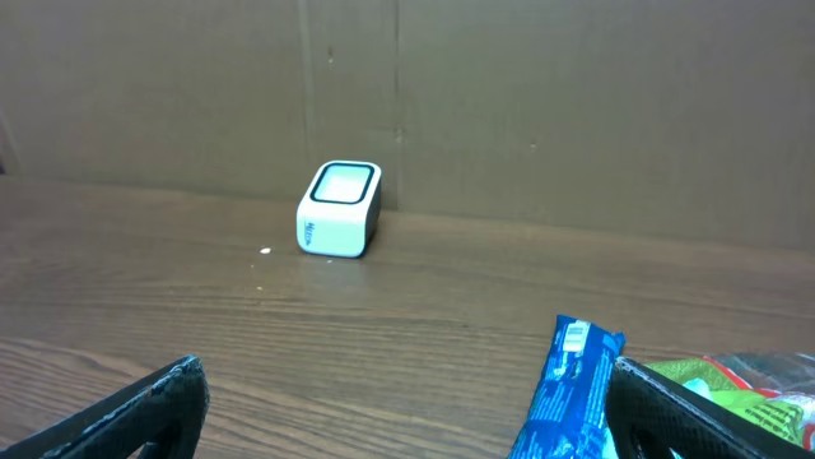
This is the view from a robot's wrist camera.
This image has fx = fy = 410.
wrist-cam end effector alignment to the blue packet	10 cm to the right, 15 cm down
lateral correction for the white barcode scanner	left
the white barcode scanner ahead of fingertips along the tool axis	39 cm
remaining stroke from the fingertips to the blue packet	11 cm
